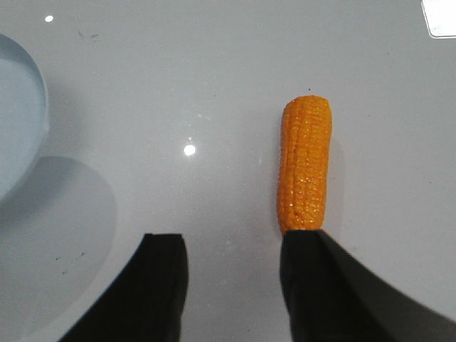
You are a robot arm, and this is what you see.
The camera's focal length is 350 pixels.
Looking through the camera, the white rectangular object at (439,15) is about 39.2 cm away.
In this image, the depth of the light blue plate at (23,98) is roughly 29.9 cm.
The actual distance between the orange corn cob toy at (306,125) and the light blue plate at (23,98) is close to 23.9 cm.
